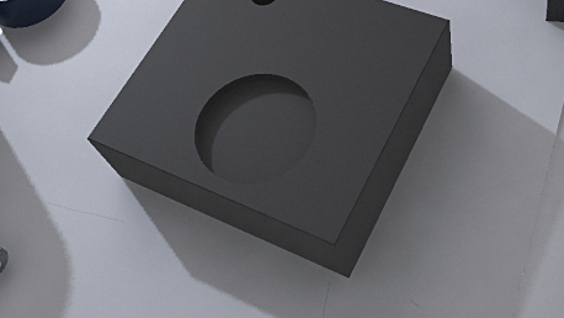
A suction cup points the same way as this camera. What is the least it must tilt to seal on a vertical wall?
60°
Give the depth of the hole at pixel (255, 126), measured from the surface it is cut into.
5 mm
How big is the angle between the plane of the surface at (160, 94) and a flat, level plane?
0°
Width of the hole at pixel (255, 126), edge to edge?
48 mm
